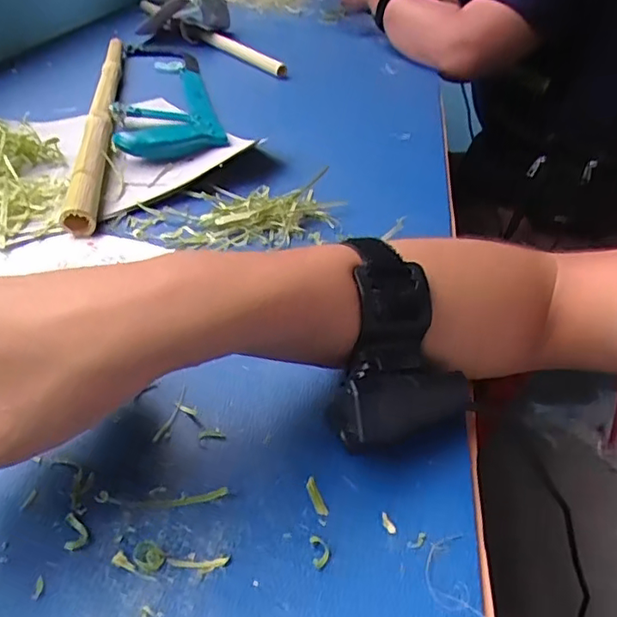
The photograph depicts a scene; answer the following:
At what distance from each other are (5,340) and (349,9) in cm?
94.2

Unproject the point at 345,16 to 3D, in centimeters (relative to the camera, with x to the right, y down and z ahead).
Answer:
(6.5, -51.0, 100.1)

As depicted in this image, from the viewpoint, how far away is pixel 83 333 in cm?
21.3

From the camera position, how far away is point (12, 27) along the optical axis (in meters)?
0.988

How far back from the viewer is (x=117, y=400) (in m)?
0.223

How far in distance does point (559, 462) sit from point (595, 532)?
0.545 feet

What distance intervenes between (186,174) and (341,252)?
11.52 inches

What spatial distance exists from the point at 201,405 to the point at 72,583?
0.104 metres

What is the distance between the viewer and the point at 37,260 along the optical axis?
1.330 feet

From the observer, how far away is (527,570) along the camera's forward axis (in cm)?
101.3

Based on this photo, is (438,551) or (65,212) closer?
(438,551)

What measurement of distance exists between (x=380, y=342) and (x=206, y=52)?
0.711 m

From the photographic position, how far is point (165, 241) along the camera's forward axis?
1.430 ft

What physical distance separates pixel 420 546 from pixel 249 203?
0.990 feet

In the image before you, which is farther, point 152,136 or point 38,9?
point 38,9

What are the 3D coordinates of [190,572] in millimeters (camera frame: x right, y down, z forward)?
(-49, 109, 237)

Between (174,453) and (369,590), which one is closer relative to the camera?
(369,590)

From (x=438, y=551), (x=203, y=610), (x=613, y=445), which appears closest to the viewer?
(x=203, y=610)

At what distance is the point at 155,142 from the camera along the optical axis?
0.532m

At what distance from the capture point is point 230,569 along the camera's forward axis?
0.785ft

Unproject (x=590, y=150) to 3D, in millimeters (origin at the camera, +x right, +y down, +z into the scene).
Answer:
(477, -267, 969)

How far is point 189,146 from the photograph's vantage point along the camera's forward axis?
54.8cm

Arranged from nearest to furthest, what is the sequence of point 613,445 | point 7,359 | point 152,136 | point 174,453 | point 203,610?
point 7,359 → point 203,610 → point 174,453 → point 152,136 → point 613,445
